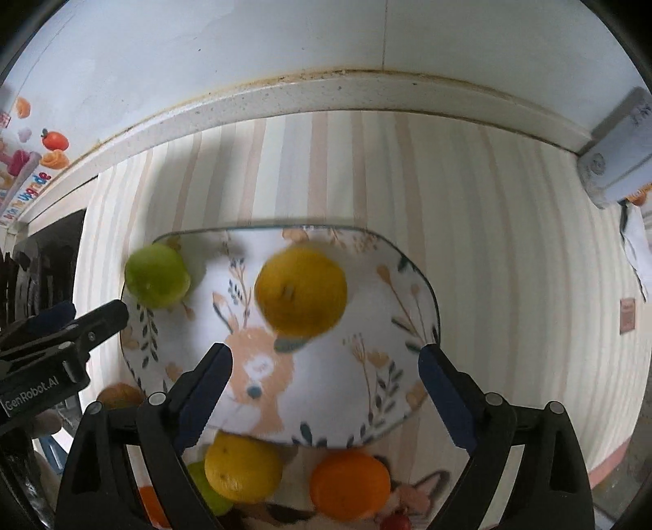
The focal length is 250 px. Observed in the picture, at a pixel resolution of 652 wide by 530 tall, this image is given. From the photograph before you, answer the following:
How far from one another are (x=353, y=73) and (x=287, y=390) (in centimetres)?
28.2

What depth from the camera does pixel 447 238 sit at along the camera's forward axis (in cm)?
19.0

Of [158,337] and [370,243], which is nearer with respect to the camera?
[370,243]

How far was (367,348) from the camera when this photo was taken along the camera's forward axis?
0.582 feet

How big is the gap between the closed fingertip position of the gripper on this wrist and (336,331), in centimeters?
5.4

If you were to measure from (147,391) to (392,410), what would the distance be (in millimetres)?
211

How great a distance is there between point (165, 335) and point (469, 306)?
268 mm

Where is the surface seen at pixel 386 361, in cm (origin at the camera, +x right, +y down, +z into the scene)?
(4.5, 6.2, 17.3)

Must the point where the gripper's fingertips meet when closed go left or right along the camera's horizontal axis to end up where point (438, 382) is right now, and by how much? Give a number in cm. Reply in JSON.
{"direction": "right", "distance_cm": 4.3}

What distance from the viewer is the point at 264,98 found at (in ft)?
0.66

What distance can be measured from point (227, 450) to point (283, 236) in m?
0.17

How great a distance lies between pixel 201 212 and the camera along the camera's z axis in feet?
0.72

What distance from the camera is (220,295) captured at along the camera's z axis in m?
0.20

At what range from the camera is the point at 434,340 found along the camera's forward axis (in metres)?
0.15

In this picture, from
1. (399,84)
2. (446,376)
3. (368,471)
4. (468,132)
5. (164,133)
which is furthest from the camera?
(164,133)

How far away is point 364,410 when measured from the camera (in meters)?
0.17

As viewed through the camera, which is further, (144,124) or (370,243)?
(144,124)

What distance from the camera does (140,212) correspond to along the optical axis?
0.758ft

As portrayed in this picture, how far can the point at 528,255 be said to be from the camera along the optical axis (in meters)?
0.18

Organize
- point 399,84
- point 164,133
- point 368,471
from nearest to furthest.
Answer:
1. point 368,471
2. point 399,84
3. point 164,133

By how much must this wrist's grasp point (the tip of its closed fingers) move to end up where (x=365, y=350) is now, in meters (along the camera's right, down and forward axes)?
(0.029, 0.017, 0.048)

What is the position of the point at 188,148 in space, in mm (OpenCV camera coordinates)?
(-157, -149, 235)

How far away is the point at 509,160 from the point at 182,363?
383 millimetres

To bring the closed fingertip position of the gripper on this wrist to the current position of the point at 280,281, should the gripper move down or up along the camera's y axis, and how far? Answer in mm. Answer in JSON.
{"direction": "up", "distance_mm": 34}

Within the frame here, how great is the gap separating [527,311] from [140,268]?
326 mm

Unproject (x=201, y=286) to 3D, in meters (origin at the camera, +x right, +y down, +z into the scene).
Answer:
(-0.105, 0.008, 0.199)

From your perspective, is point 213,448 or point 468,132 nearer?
point 213,448
